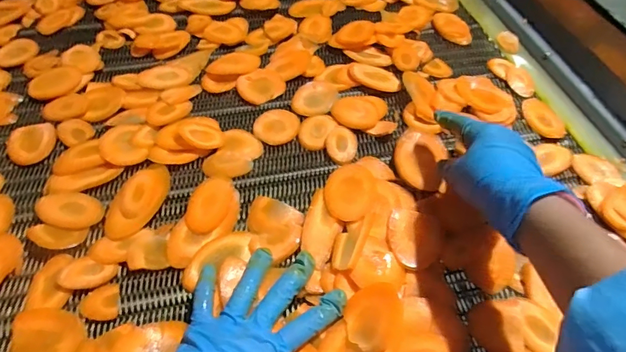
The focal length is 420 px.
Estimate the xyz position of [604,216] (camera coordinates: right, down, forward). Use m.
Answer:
(0.297, 0.041, 0.432)

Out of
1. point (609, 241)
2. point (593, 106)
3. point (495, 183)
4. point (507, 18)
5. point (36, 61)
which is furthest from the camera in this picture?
point (507, 18)

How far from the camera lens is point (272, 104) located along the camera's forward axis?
1.740 feet

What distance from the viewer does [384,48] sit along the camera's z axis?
0.599m

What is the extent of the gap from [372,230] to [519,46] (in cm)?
38.9

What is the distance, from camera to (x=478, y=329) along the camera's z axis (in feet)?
1.224

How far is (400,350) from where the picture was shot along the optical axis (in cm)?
34.7

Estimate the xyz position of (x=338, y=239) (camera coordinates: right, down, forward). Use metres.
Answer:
(0.025, 0.061, 0.411)

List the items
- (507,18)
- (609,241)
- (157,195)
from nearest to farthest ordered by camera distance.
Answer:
(609,241), (157,195), (507,18)

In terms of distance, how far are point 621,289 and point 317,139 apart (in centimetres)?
33.5

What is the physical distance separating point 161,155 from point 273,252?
17.7 cm

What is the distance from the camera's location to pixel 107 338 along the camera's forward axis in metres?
0.352

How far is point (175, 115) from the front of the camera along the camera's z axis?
51.1 centimetres

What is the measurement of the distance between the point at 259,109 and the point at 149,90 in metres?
0.142

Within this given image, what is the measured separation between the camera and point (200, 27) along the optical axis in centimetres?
63.3

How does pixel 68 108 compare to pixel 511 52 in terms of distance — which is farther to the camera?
pixel 511 52

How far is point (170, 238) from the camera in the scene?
409 mm

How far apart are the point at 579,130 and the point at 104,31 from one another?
2.147 feet

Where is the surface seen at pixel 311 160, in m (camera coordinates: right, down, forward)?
(-0.002, -0.017, 0.481)

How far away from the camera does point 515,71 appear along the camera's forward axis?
56.6cm

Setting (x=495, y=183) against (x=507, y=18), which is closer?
(x=495, y=183)

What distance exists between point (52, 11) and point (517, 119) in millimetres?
692

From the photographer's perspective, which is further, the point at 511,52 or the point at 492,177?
the point at 511,52
